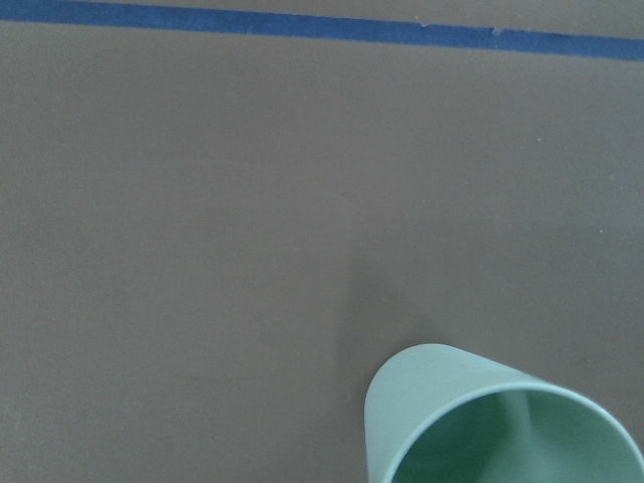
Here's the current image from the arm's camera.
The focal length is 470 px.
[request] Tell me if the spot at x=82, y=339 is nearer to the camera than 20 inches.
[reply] yep
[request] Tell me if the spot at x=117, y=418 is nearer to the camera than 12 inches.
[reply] yep
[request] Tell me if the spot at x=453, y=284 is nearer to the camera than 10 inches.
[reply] yep
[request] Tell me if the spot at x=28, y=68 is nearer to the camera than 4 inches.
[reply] nope
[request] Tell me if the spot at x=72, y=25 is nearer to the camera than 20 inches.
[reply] yep
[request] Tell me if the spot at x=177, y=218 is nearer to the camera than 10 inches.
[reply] yep
